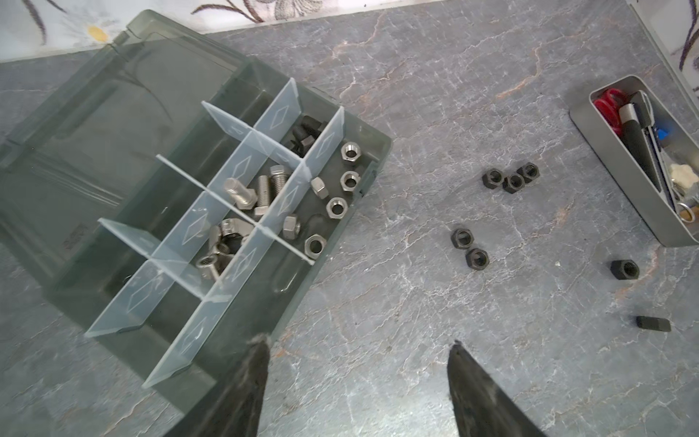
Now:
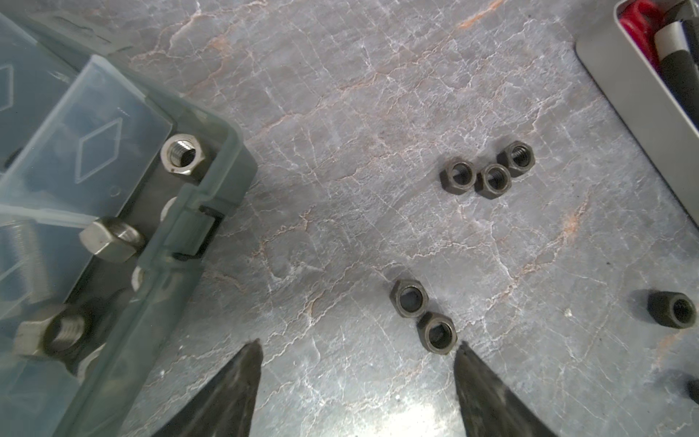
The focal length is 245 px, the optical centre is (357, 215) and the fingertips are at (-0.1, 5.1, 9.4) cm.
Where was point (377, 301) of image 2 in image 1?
[444, 240]
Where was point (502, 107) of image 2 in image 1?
[521, 144]
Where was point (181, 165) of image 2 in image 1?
[350, 156]
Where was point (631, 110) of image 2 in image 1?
[603, 152]
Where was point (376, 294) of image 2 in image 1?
[443, 236]
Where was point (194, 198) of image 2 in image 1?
[373, 168]
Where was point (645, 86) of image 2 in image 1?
[609, 138]
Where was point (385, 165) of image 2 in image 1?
[451, 168]
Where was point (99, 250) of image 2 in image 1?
[319, 190]
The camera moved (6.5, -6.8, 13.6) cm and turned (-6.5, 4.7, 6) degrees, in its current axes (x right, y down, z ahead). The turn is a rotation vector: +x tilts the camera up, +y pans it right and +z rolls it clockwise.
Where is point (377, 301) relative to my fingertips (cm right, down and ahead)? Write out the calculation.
In image 1: (444, 240)
Lens distortion: small
Corrected for the turn = (444, 240) rotated by (6.5, -4.7, -6) degrees = (422, 204)
Shift in y = 204 − 301 = -97 px
Pixels from centre = 204 − 215 = -11 px
Depth = (focal length × move down − pixels from centre × move ahead) / shift = (245 × (-6.8) − (-11) × 13.6) / (-97) = (-1666 − (-149.6)) / (-97) = -1516.4 / (-97) = 15.6 cm
Right of the camera ≈ 1.3 cm
Down from the camera ≈ 5.2 cm
Offset = (right, down, depth) − fingertips = (1.3, 5.2, 15.6) − (-0.1, 5.1, 9.4) = (1.4, 0.1, 6.2) cm
Is that point where the fingertips would close? no
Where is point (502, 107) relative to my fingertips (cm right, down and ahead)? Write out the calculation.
In image 1: (521, 144)
Lens distortion: small
Corrected for the turn = (521, 144) rotated by (6.5, -4.7, -6) degrees = (490, 101)
Shift in x = 490 − 502 = -12 px
Pixels from centre = 490 − 357 = 133 px
Depth = (focal length × move right − pixels from centre × move ahead) / shift = (245 × 6.5 − 133 × 13.6) / (-12) = (1592.5 − 1808.8) / (-12) = -216.3 / (-12) = 18.0 cm
Right of the camera ≈ 10.6 cm
Down from the camera ≈ -7.4 cm
Offset = (right, down, depth) − fingertips = (10.6, -7.4, 18.0) − (-0.1, 5.1, 9.4) = (10.7, -12.5, 8.6) cm
Is that point where the fingertips would close? no
